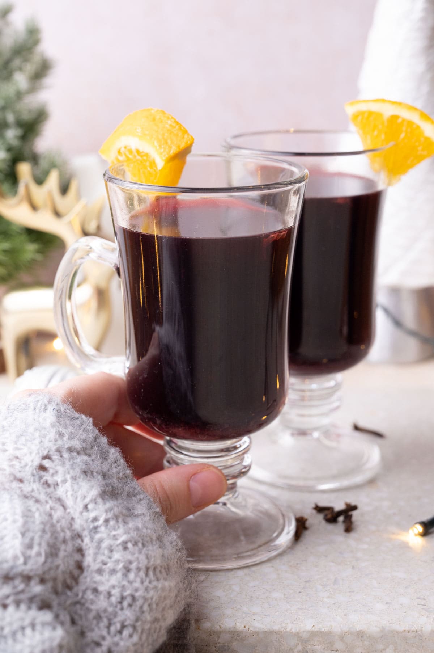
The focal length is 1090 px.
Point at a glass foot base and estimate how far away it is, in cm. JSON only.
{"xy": [314, 458], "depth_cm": 51.0}
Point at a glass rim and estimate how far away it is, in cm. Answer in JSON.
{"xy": [218, 189], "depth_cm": 37.3}
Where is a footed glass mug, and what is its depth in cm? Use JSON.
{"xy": [201, 327], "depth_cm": 39.6}
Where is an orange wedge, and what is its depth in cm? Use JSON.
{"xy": [149, 147], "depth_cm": 39.8}
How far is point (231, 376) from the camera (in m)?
0.402
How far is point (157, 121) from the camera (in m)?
0.402
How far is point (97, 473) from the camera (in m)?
0.374
